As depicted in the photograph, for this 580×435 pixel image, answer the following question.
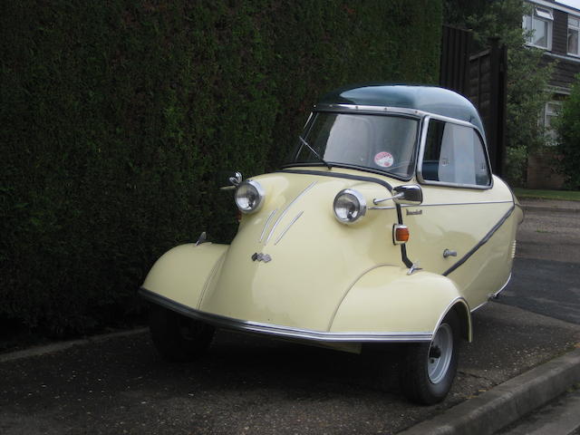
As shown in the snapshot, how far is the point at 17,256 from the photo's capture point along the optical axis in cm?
542

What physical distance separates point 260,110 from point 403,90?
1.78m

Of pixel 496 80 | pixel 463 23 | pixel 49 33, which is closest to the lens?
pixel 49 33

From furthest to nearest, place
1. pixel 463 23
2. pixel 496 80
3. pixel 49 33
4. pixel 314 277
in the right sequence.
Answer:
pixel 463 23 → pixel 496 80 → pixel 49 33 → pixel 314 277

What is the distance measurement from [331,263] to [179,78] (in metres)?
2.50

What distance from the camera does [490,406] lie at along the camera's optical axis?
4.84 metres

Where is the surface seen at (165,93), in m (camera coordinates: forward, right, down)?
(6.33, -1.00, -1.00)

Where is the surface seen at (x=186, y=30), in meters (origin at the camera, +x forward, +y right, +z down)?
(6.49, -0.86, -1.54)

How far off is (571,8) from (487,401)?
100 feet

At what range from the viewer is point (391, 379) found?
209 inches

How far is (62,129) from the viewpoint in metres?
5.62

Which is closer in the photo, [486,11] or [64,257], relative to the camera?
[64,257]

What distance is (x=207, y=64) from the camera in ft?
21.9

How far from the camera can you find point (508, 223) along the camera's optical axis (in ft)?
22.1

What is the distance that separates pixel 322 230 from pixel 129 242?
6.55 ft

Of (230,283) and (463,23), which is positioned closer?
(230,283)

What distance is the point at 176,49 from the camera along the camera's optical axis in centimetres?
639

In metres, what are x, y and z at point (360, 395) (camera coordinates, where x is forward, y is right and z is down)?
(4.95, 0.44, 1.12)

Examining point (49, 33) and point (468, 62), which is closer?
point (49, 33)

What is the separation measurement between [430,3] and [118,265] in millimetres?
5727

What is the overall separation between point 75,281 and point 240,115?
6.97 feet

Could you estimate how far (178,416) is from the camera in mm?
4434

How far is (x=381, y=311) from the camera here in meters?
4.52
